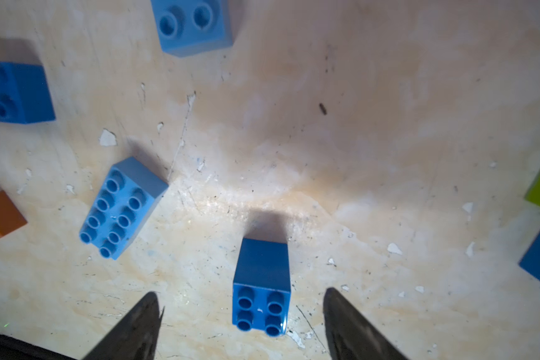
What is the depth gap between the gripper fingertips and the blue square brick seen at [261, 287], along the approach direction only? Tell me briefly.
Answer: About 1.7 cm.
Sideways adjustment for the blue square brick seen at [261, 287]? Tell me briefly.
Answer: Close to 1.1 cm to the right.
